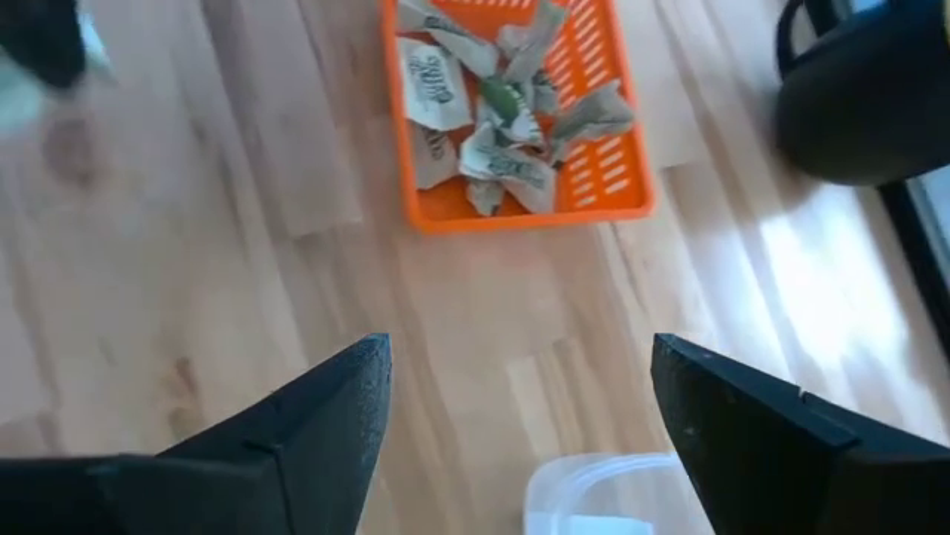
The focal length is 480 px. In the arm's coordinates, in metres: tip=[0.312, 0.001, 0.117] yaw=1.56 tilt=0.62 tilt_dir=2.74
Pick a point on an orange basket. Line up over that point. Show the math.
Orange basket: at (604, 185)
Spot straight below the gripper: (432, 361)
Offset right in the picture ≈ 0.080 m
Offset up in the picture ≈ 0.086 m
Picture right, in the arm's axes = (cos(yaw), sin(yaw)) = (cos(1.56), sin(1.56)) = (0.011, 1.000)
Picture up, in the arm's axes = (-sin(yaw), cos(yaw)) = (-1.000, 0.011)
Move = offset right × picture right + offset up × picture up = 0.080 × (0.011, 1.000) + 0.086 × (-1.000, 0.011) = (-0.085, 0.081) m
Goal = tip + move = (0.312, 0.001) + (-0.085, 0.081) = (0.227, 0.082) m
Distance to move = √((-0.085)² + 0.081²) = 0.117 m
Lined up before moving (within 0.02 m)? 0.117 ≥ 0.02, so no
